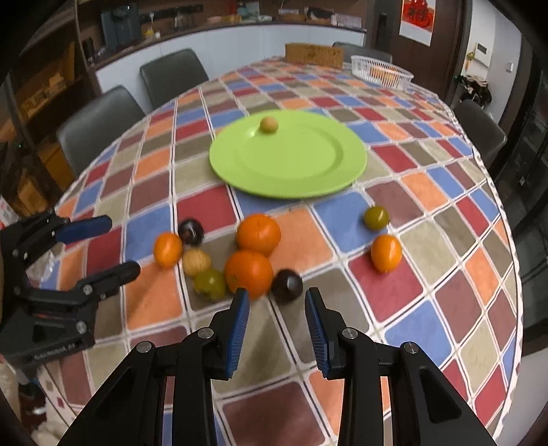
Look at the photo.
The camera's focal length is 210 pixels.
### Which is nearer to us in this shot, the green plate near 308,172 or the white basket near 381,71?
the green plate

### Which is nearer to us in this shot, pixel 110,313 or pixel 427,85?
pixel 110,313

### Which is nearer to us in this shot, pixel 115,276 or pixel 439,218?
pixel 115,276

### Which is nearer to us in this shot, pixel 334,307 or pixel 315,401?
pixel 315,401

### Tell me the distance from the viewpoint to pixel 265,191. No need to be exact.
222 millimetres

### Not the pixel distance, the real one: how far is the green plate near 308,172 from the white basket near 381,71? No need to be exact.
656 millimetres

